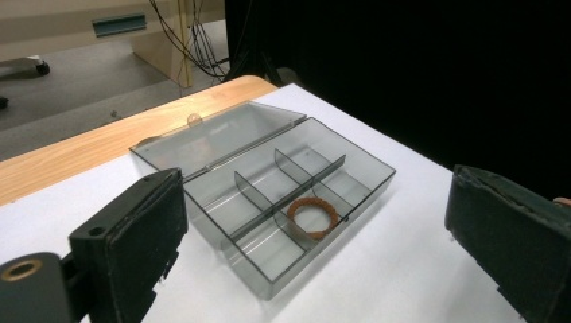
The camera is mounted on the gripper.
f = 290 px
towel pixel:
can't see any towel
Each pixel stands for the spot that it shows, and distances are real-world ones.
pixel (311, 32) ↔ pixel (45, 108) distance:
1.233 meters
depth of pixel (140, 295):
0.069 meters
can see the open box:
yes
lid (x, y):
(217, 139)
